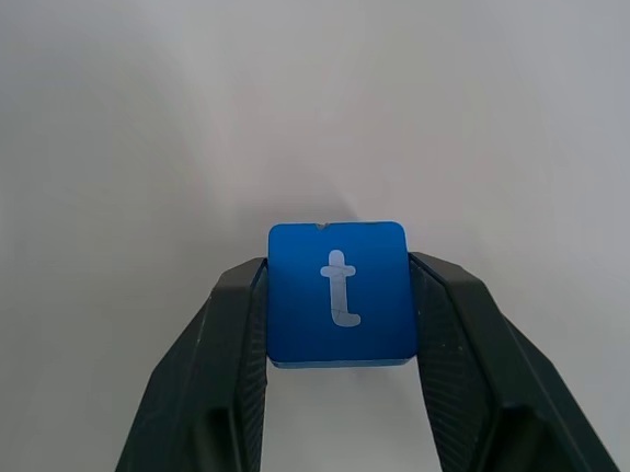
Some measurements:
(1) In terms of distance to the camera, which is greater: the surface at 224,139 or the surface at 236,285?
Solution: The surface at 224,139.
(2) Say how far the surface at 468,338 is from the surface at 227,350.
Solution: They're about 3.6 centimeters apart.
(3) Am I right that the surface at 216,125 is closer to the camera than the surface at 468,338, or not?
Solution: No
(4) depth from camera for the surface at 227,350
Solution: It's 6.4 centimeters away.
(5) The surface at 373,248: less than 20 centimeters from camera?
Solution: Yes
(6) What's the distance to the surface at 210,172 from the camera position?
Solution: Estimated at 14.5 centimeters.
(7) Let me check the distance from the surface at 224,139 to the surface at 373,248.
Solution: Roughly 7.7 centimeters in a straight line.
